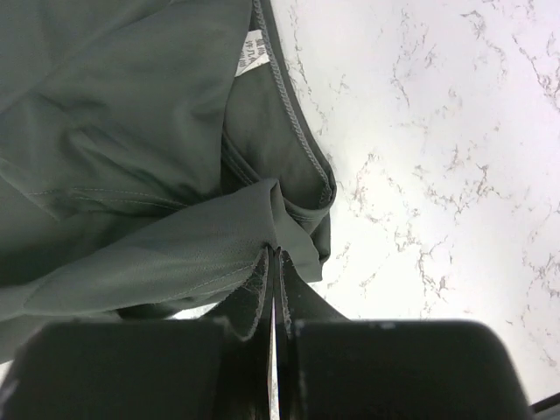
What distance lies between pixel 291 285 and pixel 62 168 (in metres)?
0.18

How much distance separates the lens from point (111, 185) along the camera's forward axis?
8.67 inches

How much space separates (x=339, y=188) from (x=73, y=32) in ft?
0.64

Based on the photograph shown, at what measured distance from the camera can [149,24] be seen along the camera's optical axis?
199 mm

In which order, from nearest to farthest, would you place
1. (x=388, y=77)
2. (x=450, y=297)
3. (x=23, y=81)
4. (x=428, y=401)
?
(x=428, y=401) < (x=23, y=81) < (x=388, y=77) < (x=450, y=297)

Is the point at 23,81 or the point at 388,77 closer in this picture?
the point at 23,81

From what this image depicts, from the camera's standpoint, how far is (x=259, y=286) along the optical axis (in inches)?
3.98

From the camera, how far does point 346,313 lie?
280mm

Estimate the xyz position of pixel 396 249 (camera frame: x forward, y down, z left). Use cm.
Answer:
(27.2, 3.1, -9.4)

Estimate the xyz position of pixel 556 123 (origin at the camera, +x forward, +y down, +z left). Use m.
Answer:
(0.264, -0.068, -0.216)

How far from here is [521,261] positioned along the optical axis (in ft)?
0.95

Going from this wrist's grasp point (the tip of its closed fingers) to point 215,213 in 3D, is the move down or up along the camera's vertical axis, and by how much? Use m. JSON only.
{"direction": "up", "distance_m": 0.019}

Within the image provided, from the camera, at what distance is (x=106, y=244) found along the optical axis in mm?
234

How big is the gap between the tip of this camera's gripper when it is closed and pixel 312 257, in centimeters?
10.0

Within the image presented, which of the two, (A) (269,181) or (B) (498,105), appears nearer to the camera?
(A) (269,181)

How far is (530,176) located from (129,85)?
0.30m

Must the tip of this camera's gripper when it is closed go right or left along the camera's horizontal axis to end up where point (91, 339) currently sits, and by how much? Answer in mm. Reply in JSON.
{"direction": "left", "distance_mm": 16}

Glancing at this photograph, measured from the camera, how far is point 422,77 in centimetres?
24.1

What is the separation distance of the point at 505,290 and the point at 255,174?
24.3cm

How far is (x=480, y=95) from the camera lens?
0.25 m

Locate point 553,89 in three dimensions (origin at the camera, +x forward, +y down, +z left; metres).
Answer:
(0.256, -0.092, -0.208)

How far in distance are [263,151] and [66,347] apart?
8.17 inches

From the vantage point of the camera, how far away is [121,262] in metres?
0.20

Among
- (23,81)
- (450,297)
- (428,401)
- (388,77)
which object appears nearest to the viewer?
(428,401)

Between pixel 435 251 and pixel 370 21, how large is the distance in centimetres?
18.0

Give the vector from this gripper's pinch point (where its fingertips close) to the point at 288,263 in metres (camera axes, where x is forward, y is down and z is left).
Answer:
(-0.025, -0.002, -0.005)
